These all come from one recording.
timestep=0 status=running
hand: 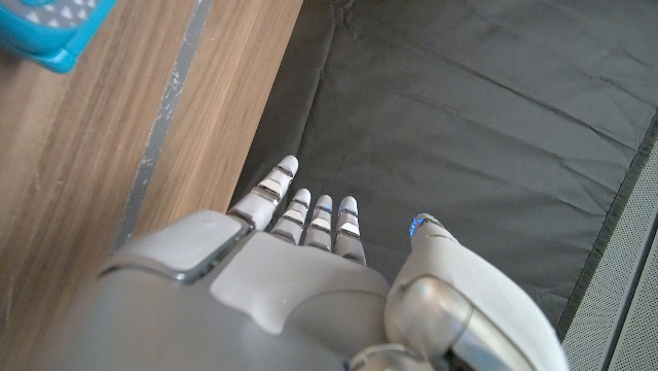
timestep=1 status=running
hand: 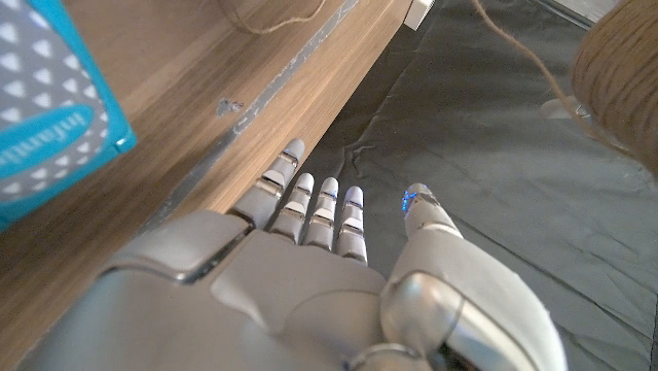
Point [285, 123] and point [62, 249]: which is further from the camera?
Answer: point [285, 123]
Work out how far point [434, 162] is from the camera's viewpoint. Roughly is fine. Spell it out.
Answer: five hundred thirty millimetres
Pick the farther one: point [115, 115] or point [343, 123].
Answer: point [343, 123]
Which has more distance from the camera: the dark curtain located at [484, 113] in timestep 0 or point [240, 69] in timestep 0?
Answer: the dark curtain located at [484, 113] in timestep 0
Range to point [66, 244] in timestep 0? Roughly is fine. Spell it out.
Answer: one hundred forty-three millimetres
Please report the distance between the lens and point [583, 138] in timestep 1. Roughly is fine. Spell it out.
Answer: six hundred fourteen millimetres
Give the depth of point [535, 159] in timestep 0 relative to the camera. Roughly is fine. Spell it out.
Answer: five hundred thirteen millimetres
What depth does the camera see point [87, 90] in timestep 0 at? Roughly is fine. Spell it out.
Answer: one hundred twenty-three millimetres
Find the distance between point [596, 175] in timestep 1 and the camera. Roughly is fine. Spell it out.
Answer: five hundred eighty-nine millimetres
